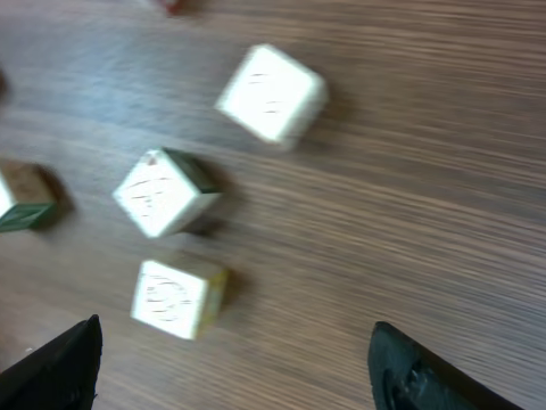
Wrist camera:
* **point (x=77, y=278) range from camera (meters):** 0.203
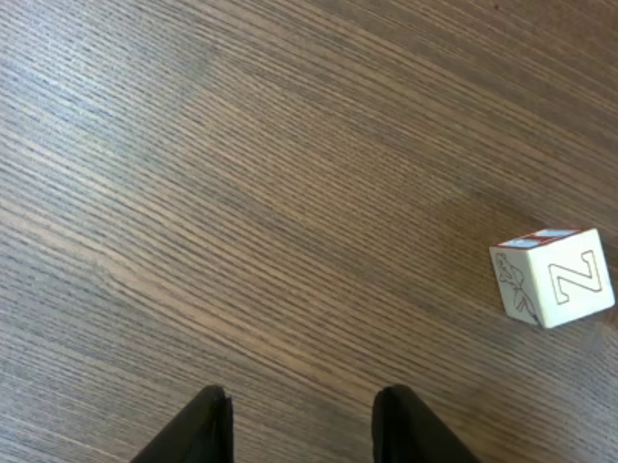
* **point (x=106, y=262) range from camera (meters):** 0.189
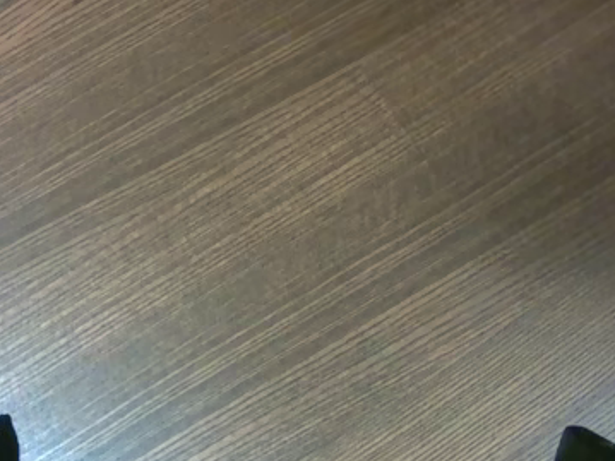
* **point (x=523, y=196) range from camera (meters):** 0.286
